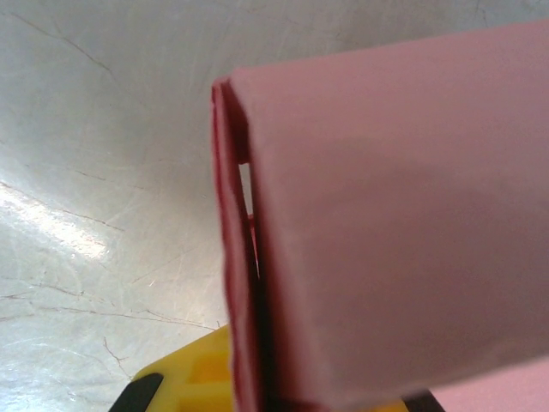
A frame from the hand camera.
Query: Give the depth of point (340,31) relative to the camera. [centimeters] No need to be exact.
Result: 9
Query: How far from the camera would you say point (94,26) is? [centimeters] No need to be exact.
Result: 6
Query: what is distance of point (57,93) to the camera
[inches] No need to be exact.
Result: 3
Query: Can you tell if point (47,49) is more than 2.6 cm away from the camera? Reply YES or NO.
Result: YES
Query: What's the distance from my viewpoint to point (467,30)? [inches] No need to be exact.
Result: 4
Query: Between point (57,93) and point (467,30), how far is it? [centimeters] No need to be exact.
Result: 11
